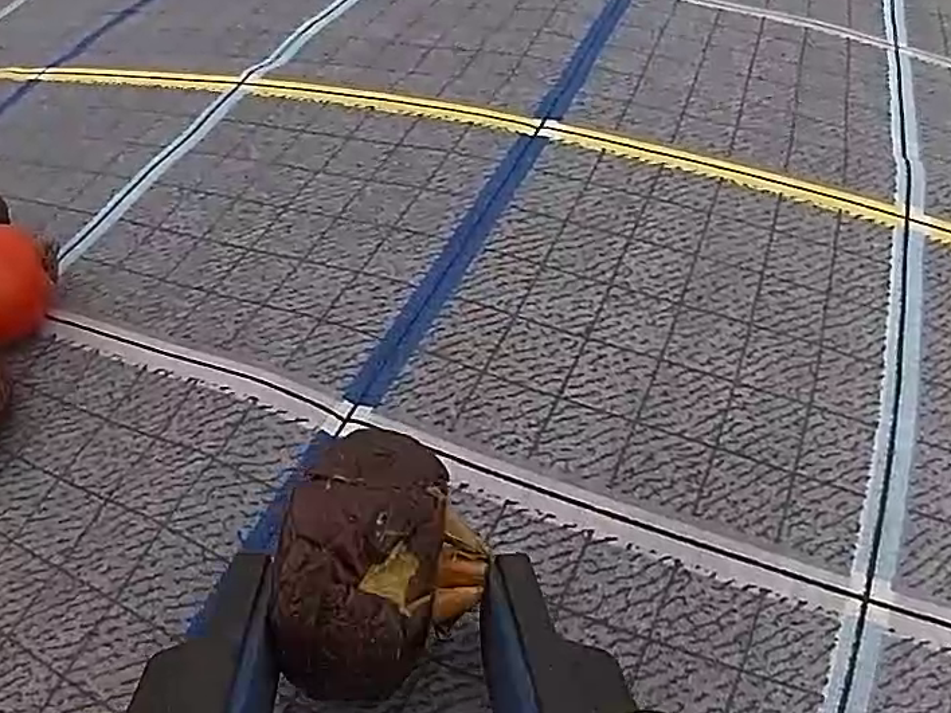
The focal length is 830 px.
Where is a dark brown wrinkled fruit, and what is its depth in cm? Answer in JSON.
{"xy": [361, 565], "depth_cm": 10.2}
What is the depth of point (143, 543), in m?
0.149
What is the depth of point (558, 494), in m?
0.144
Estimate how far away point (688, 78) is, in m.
0.230
